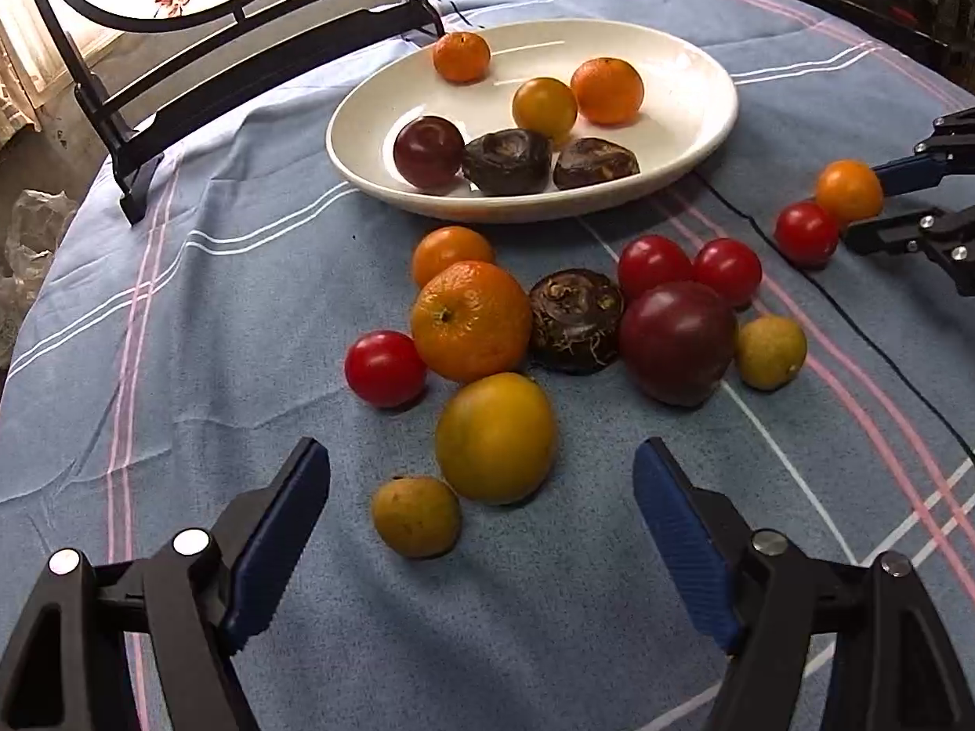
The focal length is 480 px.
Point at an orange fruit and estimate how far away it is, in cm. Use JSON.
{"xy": [471, 317], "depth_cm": 15.8}
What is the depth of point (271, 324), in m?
0.224
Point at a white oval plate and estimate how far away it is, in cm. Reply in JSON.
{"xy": [689, 112], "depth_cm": 25.8}
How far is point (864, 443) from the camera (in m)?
0.127
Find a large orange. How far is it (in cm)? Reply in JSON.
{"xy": [462, 56], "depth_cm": 31.9}
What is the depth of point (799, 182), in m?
0.211
